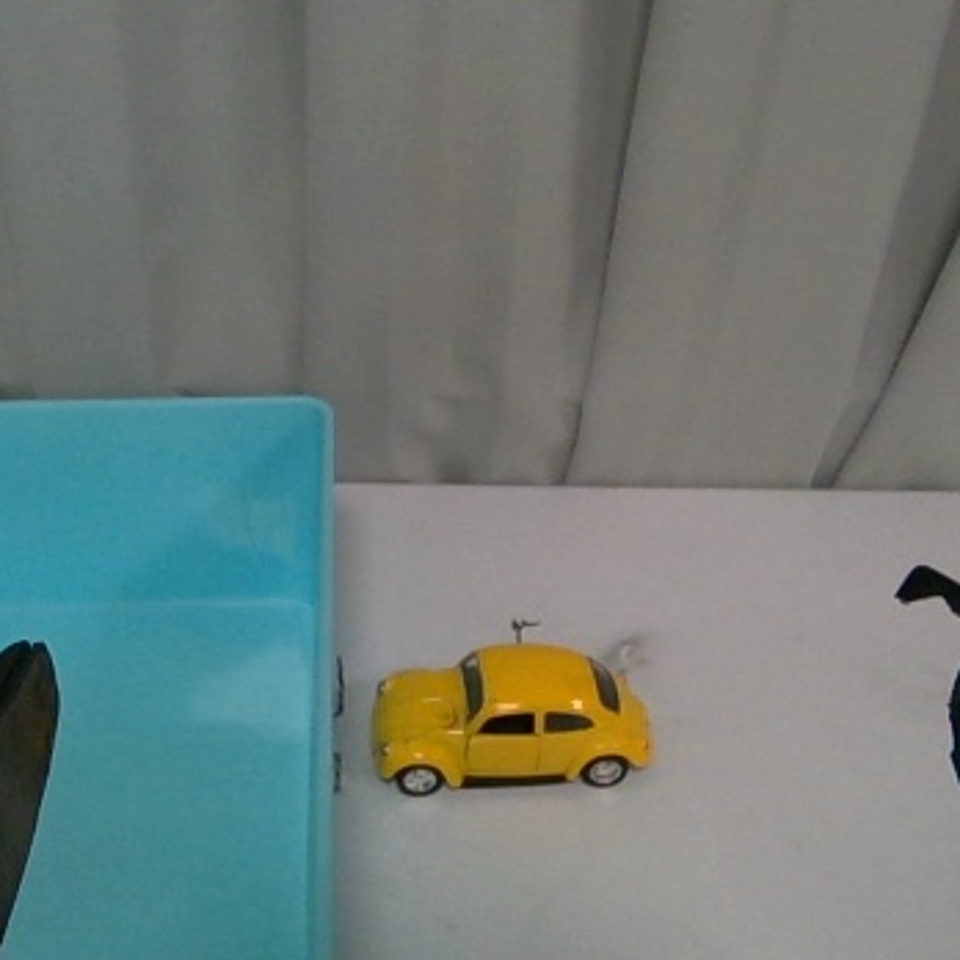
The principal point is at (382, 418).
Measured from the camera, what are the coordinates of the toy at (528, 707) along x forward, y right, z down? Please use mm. (395, 52, 104)
